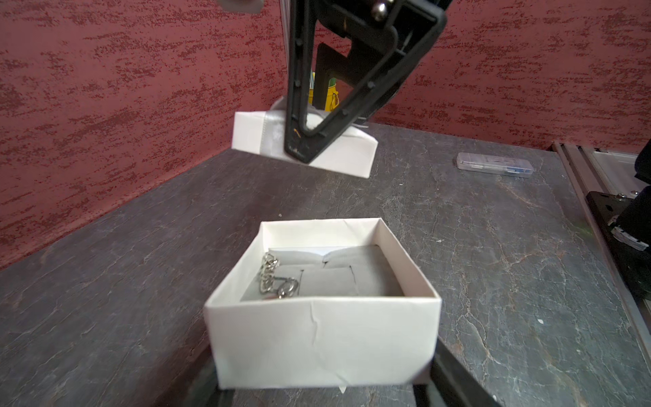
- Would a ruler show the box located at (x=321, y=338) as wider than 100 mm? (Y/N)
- N.
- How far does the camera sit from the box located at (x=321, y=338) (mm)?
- 70 mm.
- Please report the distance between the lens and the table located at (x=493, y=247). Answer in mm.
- 315 mm.
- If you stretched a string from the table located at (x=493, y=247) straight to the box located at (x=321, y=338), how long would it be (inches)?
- 13.4 in.
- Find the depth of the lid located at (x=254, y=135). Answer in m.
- 0.129 m.
